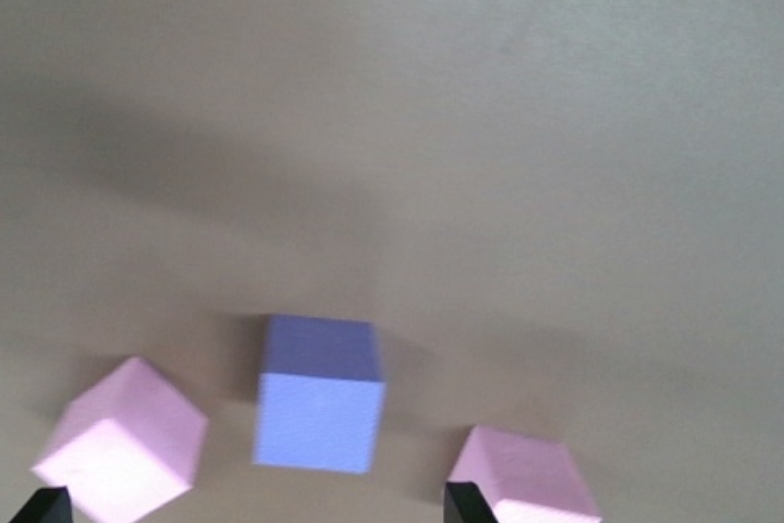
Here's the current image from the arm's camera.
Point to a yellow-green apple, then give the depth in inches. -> not visible
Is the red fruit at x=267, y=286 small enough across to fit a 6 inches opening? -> red fruit not visible
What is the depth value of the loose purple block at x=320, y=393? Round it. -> 13 inches
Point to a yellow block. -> can't see any yellow block
